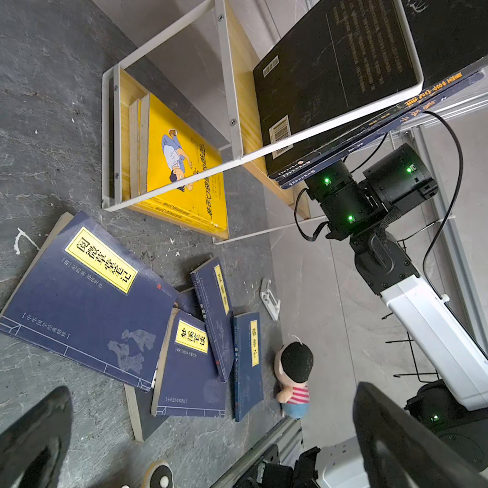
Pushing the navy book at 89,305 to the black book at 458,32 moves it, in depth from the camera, closer
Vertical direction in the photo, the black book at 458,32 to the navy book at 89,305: down.
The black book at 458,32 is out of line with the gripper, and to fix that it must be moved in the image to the left.
